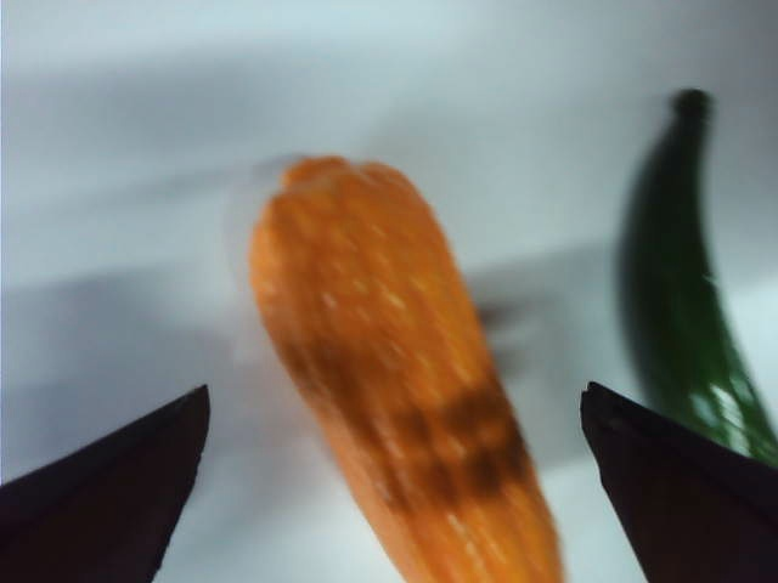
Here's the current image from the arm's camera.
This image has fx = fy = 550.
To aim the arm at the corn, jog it 0.2 cm left and 0.5 cm up.
